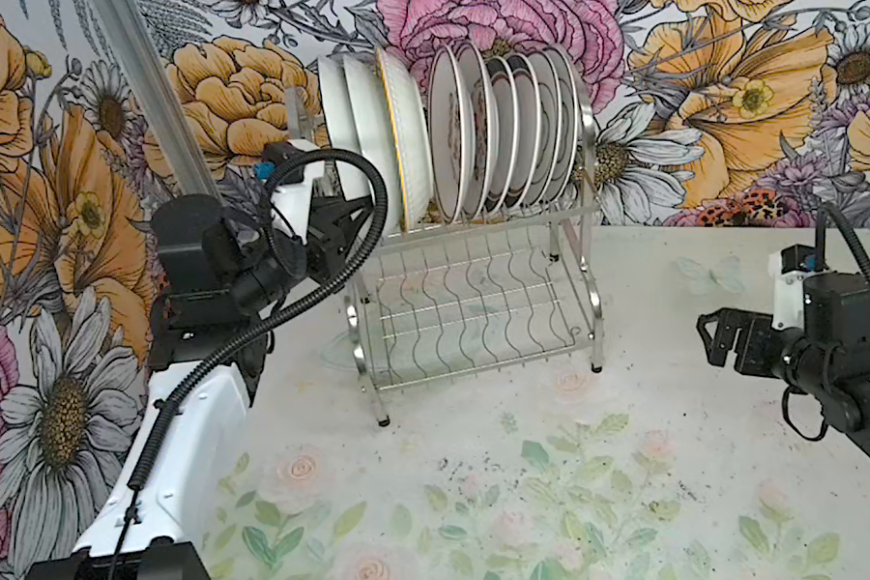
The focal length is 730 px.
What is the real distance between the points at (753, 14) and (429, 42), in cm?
44.0
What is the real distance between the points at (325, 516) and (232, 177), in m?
0.589
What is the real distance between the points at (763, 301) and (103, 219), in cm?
92.4
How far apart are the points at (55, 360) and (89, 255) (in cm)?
14.0
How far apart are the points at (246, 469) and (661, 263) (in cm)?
69.7
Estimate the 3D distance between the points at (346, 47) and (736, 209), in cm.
67.2
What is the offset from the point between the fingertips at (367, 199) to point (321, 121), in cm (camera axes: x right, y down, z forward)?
-3.0, -6.7, -6.2
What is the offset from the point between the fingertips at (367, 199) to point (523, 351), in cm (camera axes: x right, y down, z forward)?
15.6, 17.7, 25.3
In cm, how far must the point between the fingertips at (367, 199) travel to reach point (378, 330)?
34.8
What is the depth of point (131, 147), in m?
1.012
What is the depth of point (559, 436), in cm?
100.0
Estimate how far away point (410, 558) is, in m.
0.893
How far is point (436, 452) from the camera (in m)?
0.982
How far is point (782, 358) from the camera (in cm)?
76.1
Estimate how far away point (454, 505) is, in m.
0.934
